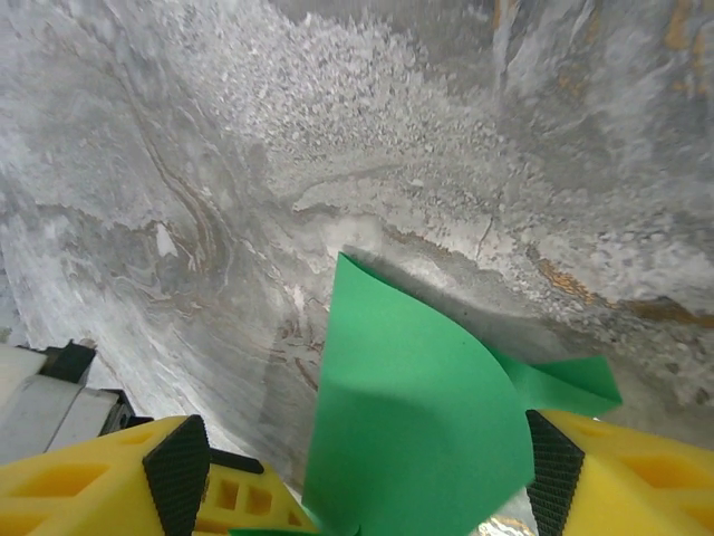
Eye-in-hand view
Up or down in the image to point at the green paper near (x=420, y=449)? down
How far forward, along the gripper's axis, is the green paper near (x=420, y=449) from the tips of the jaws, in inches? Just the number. 1.0
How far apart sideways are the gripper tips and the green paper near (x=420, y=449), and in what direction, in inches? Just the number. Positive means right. 0.7
